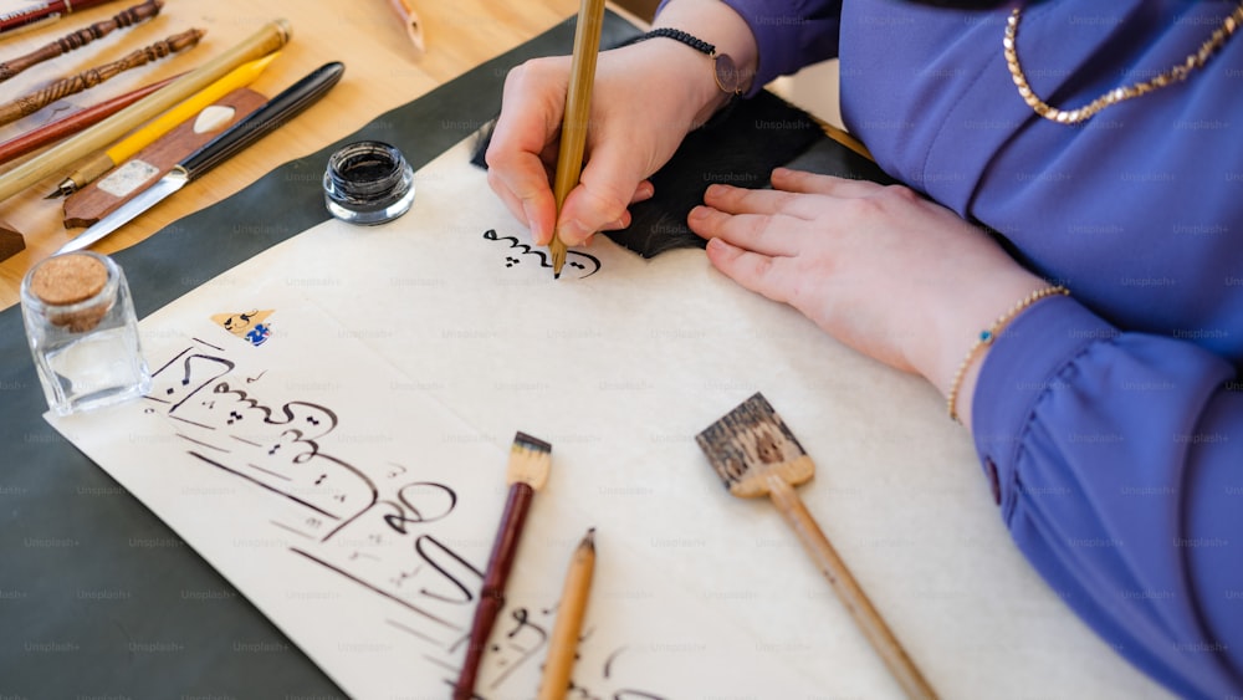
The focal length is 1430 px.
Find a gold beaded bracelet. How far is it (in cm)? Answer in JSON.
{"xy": [990, 340], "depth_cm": 64.9}
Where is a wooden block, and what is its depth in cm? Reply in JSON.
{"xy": [157, 159], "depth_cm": 75.9}
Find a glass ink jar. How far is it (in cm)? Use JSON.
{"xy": [82, 332], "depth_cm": 64.0}
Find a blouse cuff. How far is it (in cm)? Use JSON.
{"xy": [1026, 383], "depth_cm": 62.5}
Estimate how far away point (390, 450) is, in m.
0.651
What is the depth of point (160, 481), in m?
0.636
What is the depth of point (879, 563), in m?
0.623
